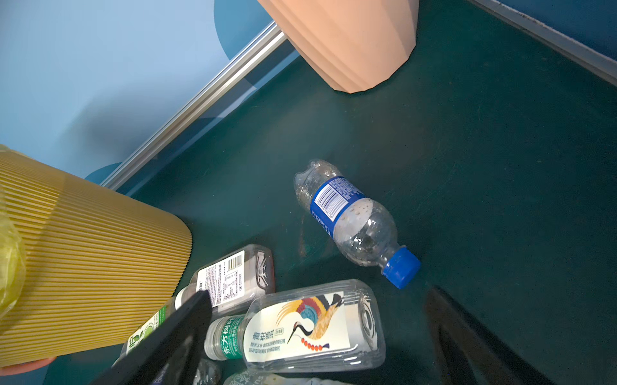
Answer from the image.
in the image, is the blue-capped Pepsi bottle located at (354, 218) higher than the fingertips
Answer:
Yes.
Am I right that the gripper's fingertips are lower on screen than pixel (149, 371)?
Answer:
No.
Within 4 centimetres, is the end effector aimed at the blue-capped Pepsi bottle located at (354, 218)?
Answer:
no
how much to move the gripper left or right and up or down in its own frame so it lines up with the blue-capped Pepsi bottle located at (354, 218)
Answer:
4.4 centimetres to the right, 3.8 centimetres down.
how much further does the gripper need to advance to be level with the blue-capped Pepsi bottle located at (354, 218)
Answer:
Roughly 10.4 centimetres.
